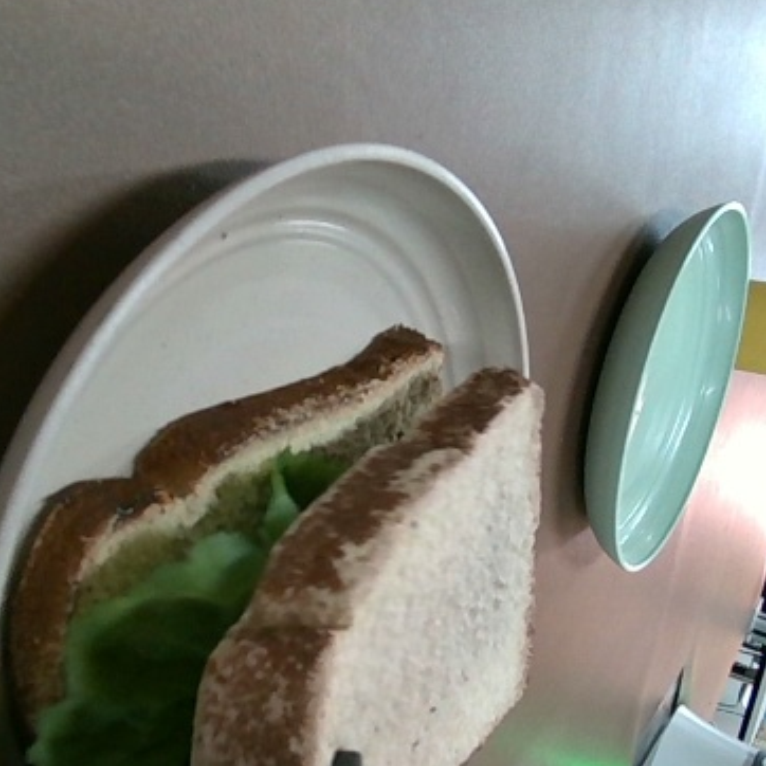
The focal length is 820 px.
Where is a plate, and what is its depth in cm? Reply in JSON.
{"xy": [680, 331], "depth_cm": 47.2}
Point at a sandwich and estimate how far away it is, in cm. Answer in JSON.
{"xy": [299, 587], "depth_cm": 14.0}
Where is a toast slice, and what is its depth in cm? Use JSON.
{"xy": [377, 644], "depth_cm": 14.5}
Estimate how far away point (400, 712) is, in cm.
16.0
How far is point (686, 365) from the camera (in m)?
0.497
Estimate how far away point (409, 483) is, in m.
0.162
